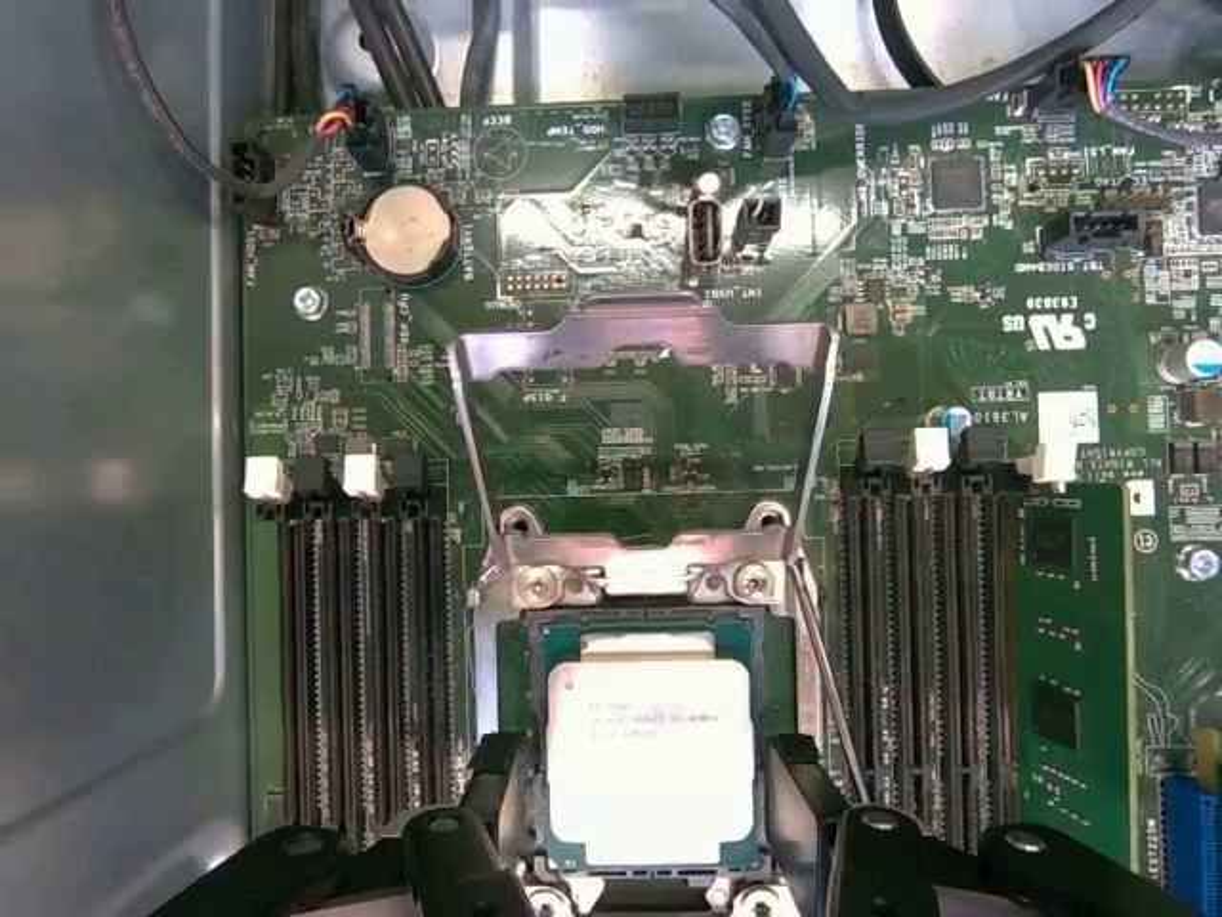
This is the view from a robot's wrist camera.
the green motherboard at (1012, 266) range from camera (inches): 7
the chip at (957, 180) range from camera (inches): 7
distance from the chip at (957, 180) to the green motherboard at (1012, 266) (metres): 0.02
